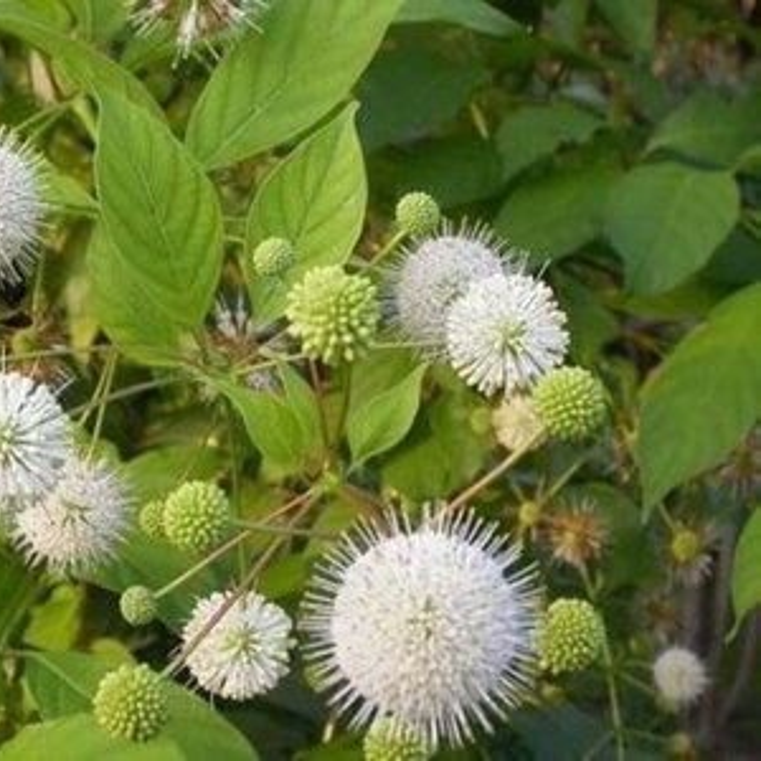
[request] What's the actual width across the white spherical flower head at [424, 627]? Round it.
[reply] 0.03m.
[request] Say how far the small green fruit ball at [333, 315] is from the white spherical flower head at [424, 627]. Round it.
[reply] 0.04m.
